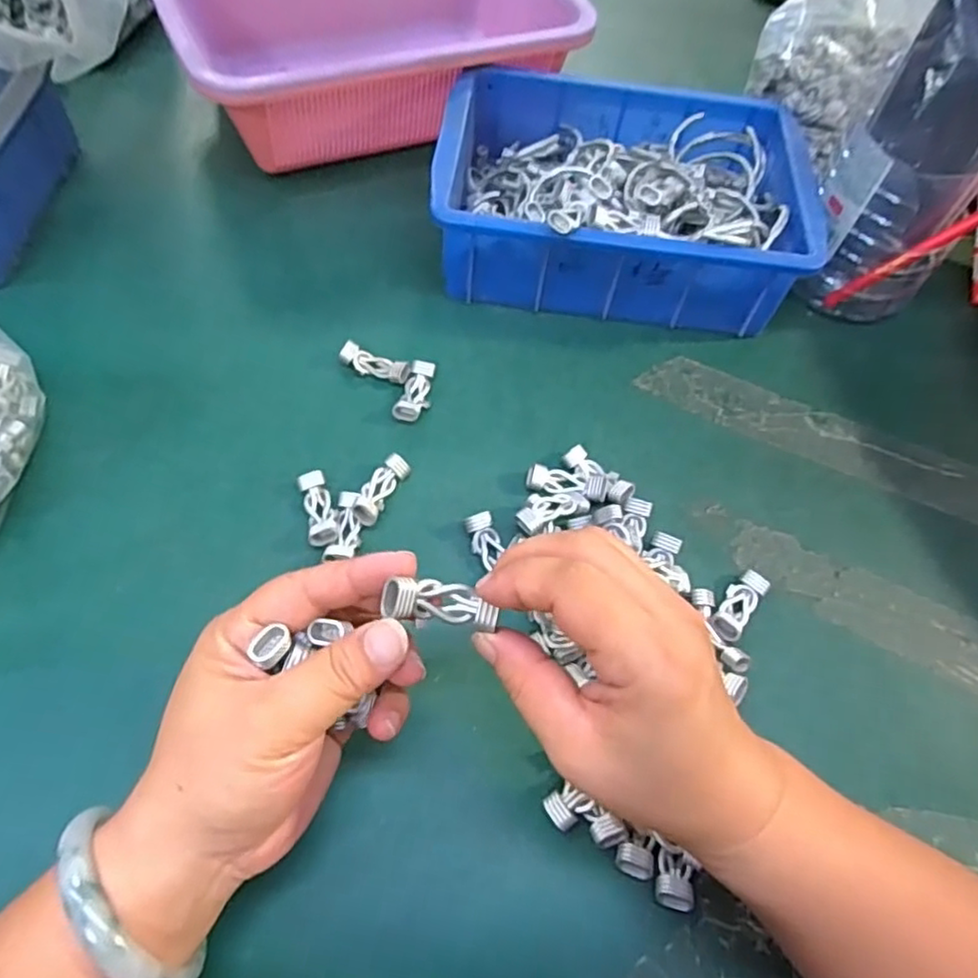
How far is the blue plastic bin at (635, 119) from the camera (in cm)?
45.8
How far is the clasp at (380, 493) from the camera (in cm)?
35.8
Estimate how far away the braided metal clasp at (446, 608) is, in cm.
23.6
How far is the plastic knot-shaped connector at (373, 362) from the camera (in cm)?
40.9
